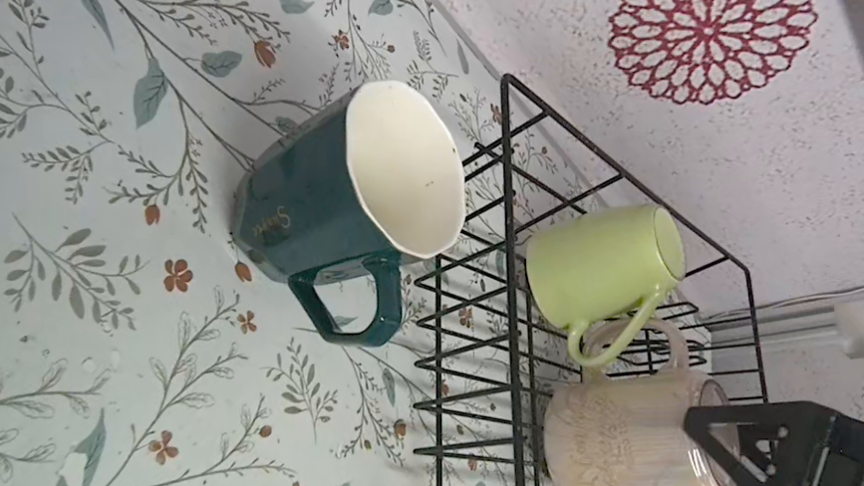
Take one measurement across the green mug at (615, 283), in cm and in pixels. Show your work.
Physical size ≈ 11.6 cm
Opposite edges: (540, 310), (684, 259)
Size in pixels = √((684 − 540)² + (310 − 259)²) = 153 px
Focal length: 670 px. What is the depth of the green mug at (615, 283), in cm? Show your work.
Distance from the camera = focal length × physical size / size in pixels = 670 × 11.6 / 153 = 50.8 cm
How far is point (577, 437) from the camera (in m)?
0.492
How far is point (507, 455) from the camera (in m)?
0.520
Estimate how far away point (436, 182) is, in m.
0.357
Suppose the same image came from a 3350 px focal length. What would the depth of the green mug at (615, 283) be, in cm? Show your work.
Distance from the camera = focal length × physical size / size in pixels = 3350 × 11.6 / 153 = 254.0 cm
